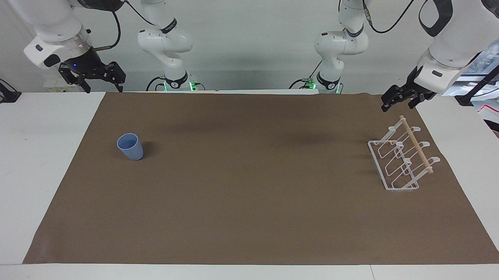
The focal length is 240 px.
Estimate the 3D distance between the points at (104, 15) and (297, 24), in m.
1.228
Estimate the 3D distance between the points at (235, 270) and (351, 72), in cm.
174.8
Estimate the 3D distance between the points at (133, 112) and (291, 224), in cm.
87.9
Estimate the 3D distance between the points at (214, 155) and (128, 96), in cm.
57.7
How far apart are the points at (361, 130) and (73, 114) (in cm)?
135.6
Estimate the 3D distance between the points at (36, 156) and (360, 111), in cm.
145.9
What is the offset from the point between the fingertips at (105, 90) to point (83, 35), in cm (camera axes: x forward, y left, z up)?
-17.6, -5.8, 8.7
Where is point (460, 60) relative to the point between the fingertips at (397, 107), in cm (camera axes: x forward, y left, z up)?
-22.6, 0.1, 7.4
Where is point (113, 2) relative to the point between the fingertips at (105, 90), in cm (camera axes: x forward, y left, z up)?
-19.8, -13.8, 14.8
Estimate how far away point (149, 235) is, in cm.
82.9
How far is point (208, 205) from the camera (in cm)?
89.6
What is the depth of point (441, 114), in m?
1.195
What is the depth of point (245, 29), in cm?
161.0
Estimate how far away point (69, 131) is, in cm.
108.2
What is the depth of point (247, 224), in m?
0.857
